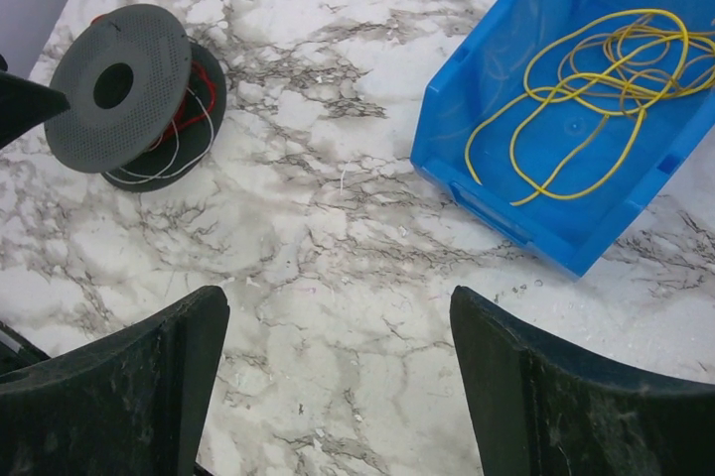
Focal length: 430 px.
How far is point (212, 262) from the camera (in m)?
0.447
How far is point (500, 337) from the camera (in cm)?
9.7
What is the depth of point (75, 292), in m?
0.499
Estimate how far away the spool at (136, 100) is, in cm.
44.7
